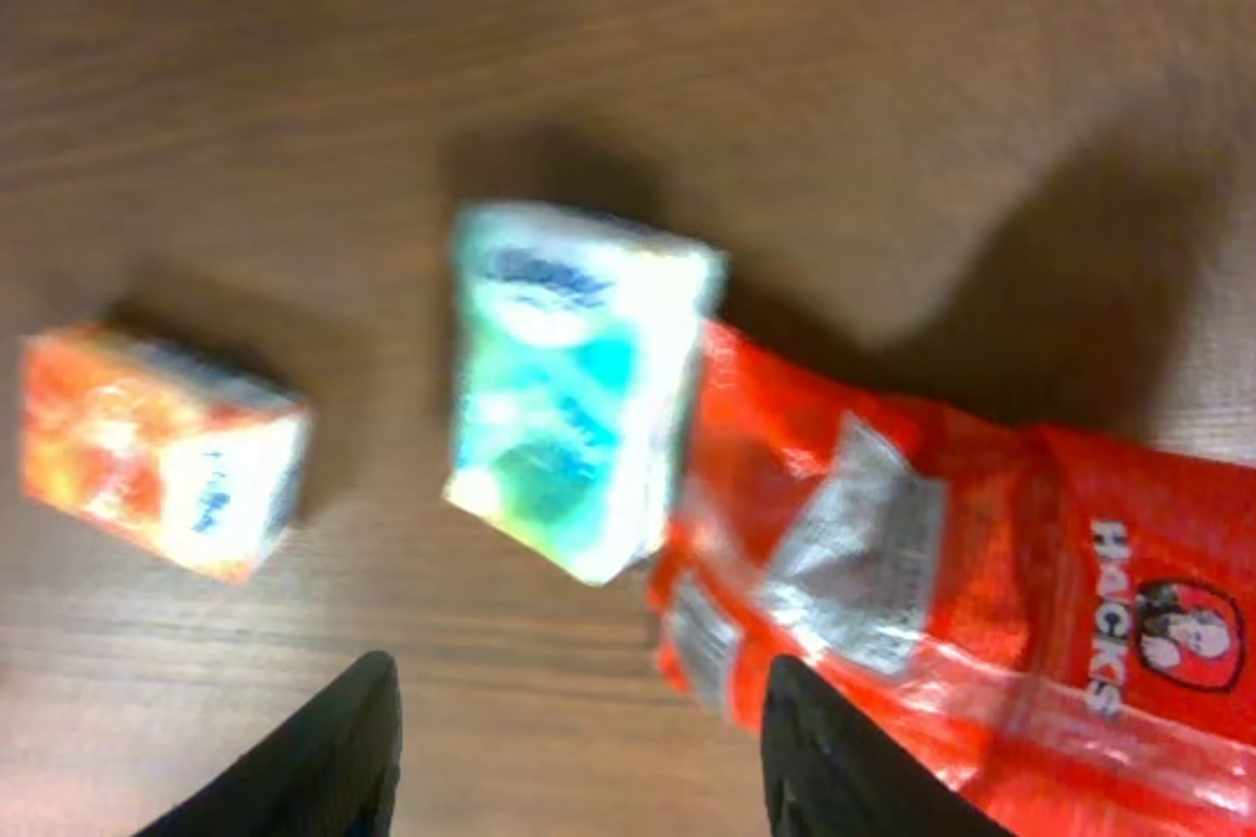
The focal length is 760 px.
(1) Tapping the orange box at (161, 440) on its left edge sends it which way, away from the centre or toward the centre of the image?
[A] away from the centre
[B] toward the centre
Solution: B
(2) If we cropped this photo down to only its left half, would the orange box at (161, 440) still be in it?
[A] no
[B] yes
Solution: B
